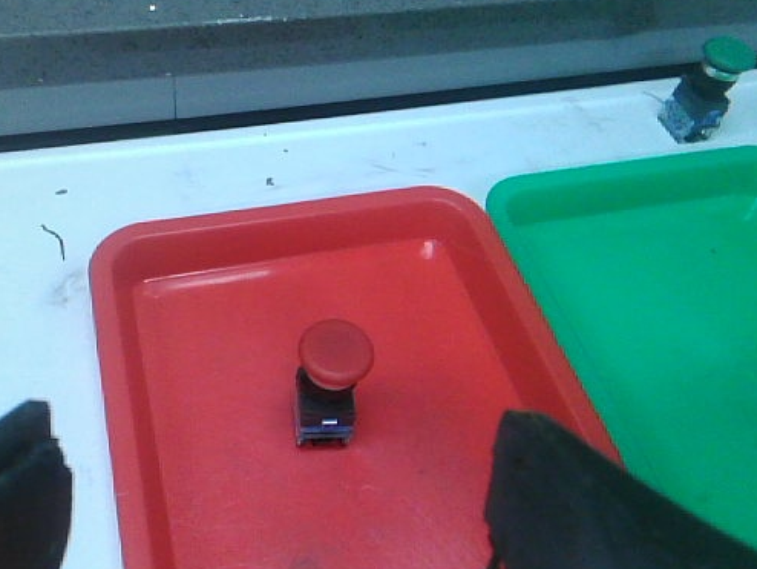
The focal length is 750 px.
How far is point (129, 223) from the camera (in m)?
0.514
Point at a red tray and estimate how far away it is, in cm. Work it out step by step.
Pixel: (285, 565)
Edge pixels: (115, 479), (599, 423)
Apparent size = √((599 − 115)² + (479 − 423)²) = 487 px
Actual size ≈ 25.8 cm
Depth = focal length × actual size / apparent size = 750 × 25.8 / 487 = 39.7 cm
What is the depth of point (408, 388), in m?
0.448
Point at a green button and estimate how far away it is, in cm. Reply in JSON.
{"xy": [725, 52], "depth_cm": 56.9}
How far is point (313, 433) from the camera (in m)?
0.404
